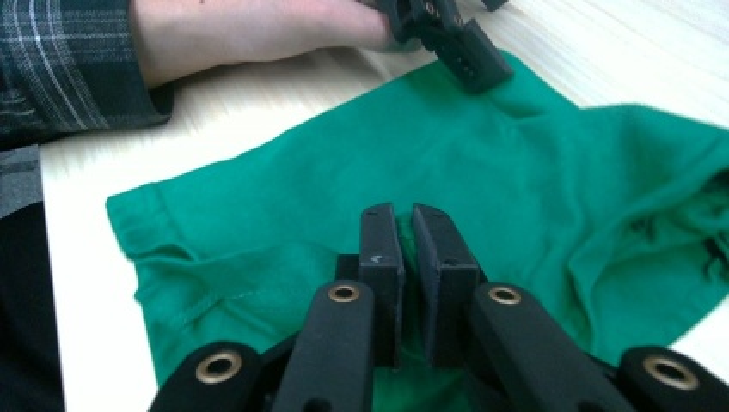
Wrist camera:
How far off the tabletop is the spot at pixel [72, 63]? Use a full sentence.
The spot at pixel [72, 63] is 45mm above the tabletop.
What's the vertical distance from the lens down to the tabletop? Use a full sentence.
The lens's height over the tabletop is 153mm.
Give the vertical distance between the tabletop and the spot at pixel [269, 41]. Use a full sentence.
Relative to the tabletop, the height of the spot at pixel [269, 41] is 35mm.
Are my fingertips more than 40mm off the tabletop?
Yes
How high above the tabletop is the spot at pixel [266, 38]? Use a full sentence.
Measured up from the tabletop, the spot at pixel [266, 38] is at 37mm.
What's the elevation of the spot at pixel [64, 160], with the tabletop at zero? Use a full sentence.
Measured up from the tabletop, the spot at pixel [64, 160] is at 0mm.
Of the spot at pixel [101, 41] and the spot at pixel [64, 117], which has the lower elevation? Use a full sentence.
Of the spot at pixel [101, 41] and the spot at pixel [64, 117], the spot at pixel [64, 117] is lower.
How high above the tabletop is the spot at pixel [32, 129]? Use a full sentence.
Relative to the tabletop, the height of the spot at pixel [32, 129] is 18mm.
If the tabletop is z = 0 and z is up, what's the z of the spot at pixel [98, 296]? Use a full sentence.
Relative to the tabletop, the height of the spot at pixel [98, 296] is 0mm.
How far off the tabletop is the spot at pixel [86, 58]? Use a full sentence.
Measured up from the tabletop, the spot at pixel [86, 58] is at 46mm.
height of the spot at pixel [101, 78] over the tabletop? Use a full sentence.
The spot at pixel [101, 78] is 37mm above the tabletop.
